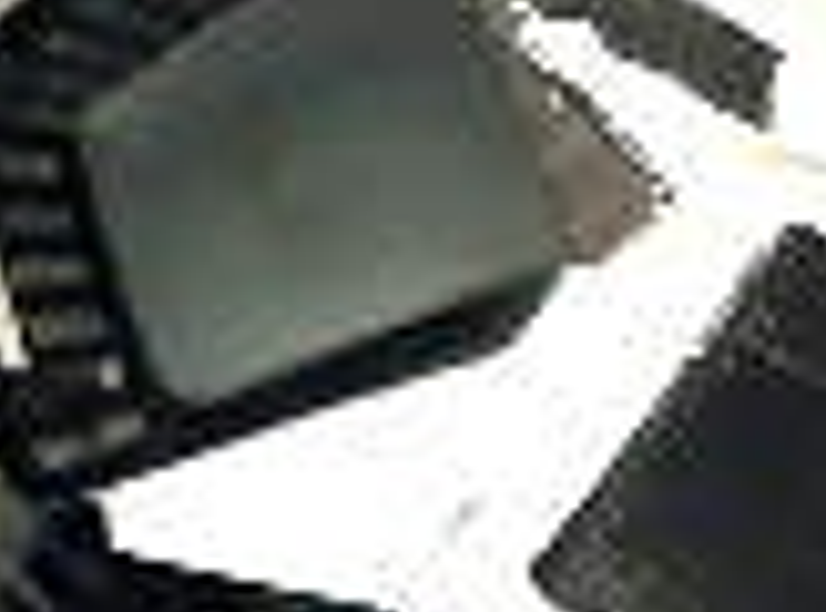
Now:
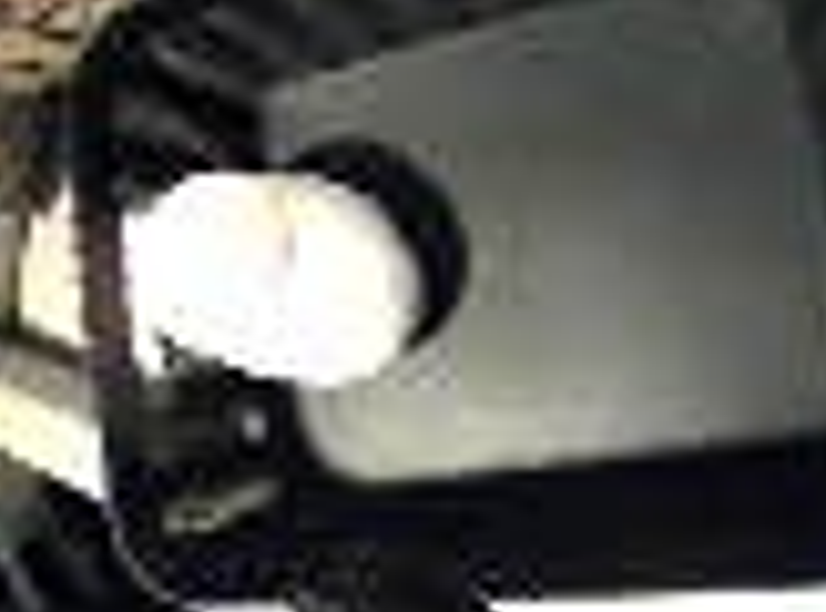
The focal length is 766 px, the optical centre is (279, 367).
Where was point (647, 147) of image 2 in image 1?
[351, 81]
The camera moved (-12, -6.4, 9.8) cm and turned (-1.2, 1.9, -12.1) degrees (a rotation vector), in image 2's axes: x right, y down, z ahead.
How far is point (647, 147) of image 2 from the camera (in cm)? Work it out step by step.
Same point in image 1: (351, 81)
Lens distortion: too large to triangulate
Depth: about 35.8 cm
